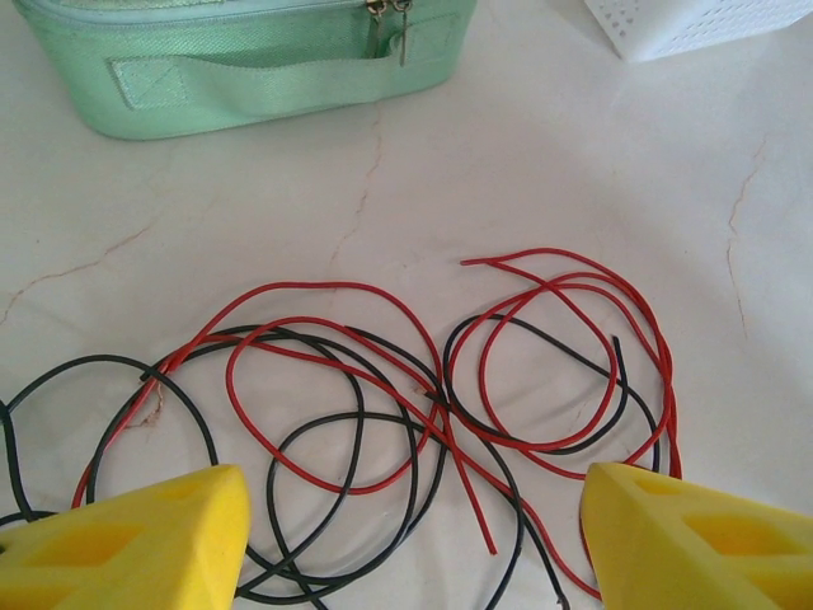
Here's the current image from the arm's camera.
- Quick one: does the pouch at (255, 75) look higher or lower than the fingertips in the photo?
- higher
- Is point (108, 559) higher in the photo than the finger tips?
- no
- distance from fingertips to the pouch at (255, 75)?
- about 24 centimetres
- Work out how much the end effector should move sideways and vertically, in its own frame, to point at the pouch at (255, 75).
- left: 8 centimetres / up: 7 centimetres
